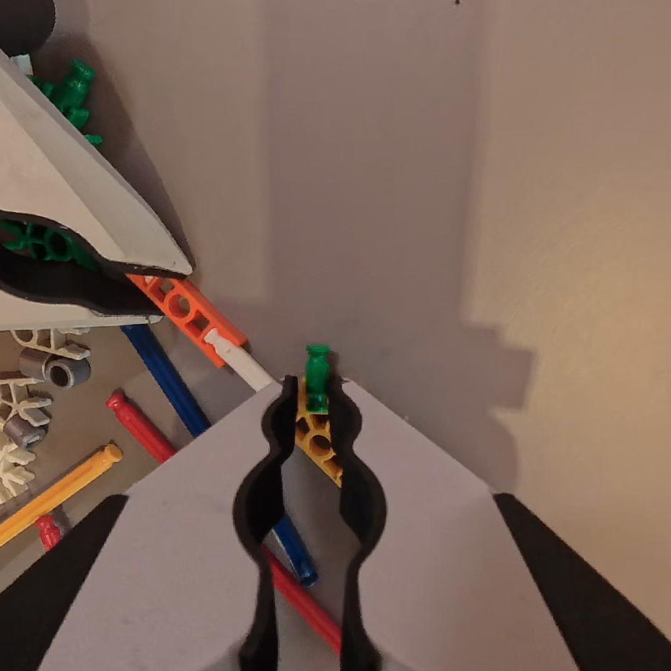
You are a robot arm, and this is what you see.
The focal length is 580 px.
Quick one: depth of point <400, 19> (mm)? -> 141 millimetres
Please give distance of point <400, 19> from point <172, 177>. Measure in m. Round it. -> 0.07 metres
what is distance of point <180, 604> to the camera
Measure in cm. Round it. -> 7 centimetres
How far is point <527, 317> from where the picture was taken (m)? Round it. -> 0.15 metres
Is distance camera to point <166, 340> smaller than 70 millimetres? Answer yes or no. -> no
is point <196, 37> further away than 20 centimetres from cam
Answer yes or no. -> no
